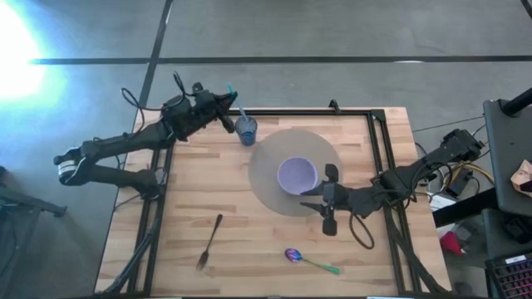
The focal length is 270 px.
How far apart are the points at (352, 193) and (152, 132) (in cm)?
55.8
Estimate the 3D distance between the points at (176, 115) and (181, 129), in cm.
7.8
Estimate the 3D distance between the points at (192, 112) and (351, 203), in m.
0.50
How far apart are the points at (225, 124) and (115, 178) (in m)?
0.38
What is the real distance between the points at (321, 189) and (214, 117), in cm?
37.1
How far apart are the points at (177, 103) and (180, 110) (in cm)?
2.4
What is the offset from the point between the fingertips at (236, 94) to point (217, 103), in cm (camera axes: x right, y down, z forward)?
-5.6, 3.2, -1.8
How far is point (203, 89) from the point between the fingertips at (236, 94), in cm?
10.2
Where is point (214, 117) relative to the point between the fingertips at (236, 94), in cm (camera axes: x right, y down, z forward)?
-6.0, 7.7, -3.8
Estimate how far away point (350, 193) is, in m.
0.67
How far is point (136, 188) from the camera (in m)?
0.89
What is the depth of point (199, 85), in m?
0.79
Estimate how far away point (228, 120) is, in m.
0.75
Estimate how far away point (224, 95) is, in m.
0.81
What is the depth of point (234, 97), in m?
0.82
